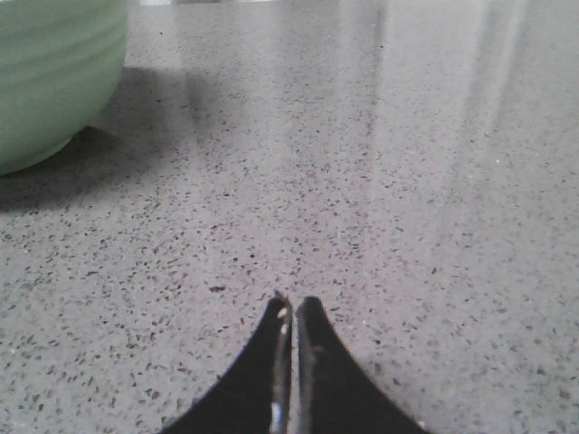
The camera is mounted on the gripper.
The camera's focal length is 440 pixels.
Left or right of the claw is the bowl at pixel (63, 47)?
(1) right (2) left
2
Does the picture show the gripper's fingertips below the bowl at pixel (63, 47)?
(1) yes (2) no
1
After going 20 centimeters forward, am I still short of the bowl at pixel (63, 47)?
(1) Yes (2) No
2
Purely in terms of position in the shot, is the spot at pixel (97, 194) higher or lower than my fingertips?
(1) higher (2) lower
1
